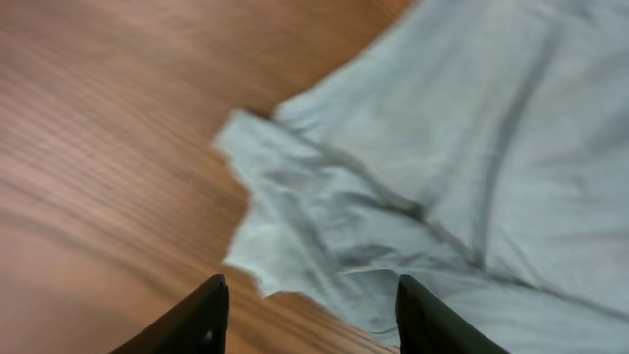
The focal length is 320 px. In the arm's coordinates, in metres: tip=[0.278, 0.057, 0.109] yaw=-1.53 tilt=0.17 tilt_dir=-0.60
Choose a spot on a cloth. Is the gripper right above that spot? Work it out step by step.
Cloth: at (435, 171)
Spot straight below the gripper: (295, 170)
Error right in the picture ≈ 0.098 m
Error up in the picture ≈ -0.003 m
Picture right, in the arm's axes = (cos(yaw), sin(yaw)) = (cos(-1.53), sin(-1.53)) = (0.041, -0.999)
Picture up, in the arm's axes = (-sin(yaw), cos(yaw)) = (0.999, 0.041)
Move = error right * picture right + error up * picture up = 0.098 * (0.041, -0.999) + (-0.003) * (0.999, 0.041) = (0.001, -0.098) m
New position = tip + move = (0.278, 0.057) + (0.001, -0.098) = (0.279, -0.041) m
Distance to move = sqrt(0.001^2 + (-0.098)^2) = 0.098 m
Lined up (within 0.02 m)? 0.098 >= 0.02, so no
